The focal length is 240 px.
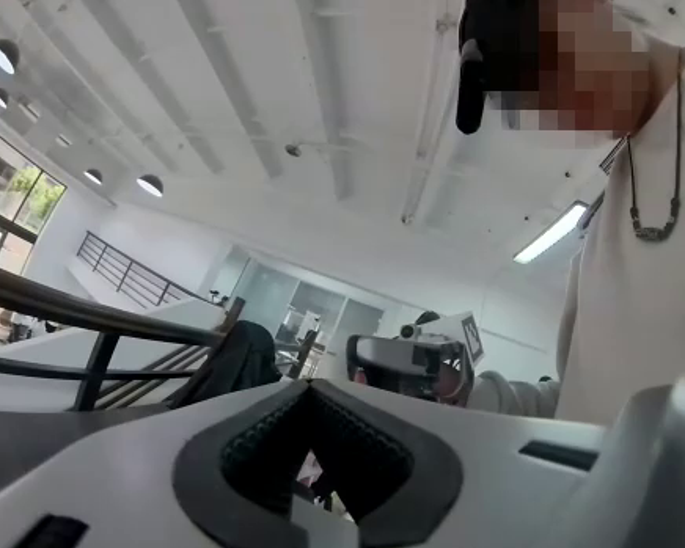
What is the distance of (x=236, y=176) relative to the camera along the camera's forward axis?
445.7 centimetres

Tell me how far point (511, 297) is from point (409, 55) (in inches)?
132.47

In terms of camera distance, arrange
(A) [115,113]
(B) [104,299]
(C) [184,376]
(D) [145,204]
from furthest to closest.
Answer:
(D) [145,204] > (B) [104,299] > (A) [115,113] > (C) [184,376]

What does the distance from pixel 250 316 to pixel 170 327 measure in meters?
4.617

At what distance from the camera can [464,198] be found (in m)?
2.875

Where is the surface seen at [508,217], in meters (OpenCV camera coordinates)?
(2.176, -0.711, 2.793)

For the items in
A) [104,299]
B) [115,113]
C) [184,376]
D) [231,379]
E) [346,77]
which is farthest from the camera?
[104,299]

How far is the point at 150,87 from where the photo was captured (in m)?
2.299

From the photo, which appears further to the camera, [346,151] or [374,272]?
[374,272]

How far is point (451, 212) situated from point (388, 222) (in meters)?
1.034

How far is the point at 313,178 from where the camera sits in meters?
3.839

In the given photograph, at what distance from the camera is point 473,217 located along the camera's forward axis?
3092 millimetres

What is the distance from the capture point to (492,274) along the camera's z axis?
339.4 cm

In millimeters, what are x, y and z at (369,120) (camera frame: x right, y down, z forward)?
(361, -1797, 2493)

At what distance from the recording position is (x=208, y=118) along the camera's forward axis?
3067 mm

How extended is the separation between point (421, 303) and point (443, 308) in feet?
1.068

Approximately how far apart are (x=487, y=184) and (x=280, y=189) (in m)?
3.509

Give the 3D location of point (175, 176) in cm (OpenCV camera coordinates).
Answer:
(-406.9, -241.2, 471.2)

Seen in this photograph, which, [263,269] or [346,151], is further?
[263,269]

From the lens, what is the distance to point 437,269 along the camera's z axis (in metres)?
3.556

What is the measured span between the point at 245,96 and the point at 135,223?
13.858ft

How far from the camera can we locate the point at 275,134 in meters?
3.184

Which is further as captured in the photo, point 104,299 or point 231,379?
point 104,299
